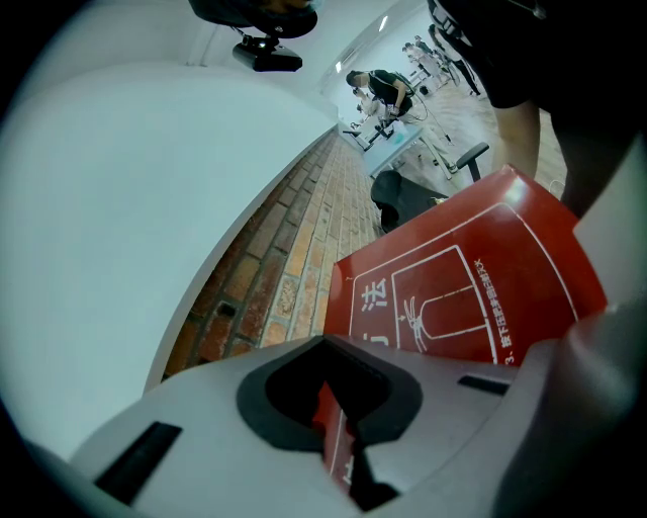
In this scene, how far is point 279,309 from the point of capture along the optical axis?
1.141 ft

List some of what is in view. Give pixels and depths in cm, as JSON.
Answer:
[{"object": "box", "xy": [456, 293], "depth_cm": 8.1}]

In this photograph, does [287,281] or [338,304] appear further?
[287,281]

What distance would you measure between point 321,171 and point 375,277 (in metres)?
0.951

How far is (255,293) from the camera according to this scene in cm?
32.9

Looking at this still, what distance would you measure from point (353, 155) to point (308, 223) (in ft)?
6.180

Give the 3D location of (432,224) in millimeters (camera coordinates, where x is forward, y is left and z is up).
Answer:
(111, -94, 31)

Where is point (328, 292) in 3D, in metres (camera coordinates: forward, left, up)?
(0.463, -0.018, -0.101)

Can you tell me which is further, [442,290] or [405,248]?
[405,248]

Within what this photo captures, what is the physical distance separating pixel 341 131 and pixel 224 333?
3.202m

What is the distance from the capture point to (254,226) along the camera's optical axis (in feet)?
1.340

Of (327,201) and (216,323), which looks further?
(327,201)

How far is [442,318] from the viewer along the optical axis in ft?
0.267

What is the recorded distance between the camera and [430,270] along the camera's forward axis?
101 millimetres

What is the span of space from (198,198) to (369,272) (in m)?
0.273

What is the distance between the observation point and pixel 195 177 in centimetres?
20.5

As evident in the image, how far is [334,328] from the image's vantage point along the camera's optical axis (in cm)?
13.5

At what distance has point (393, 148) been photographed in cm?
149.5
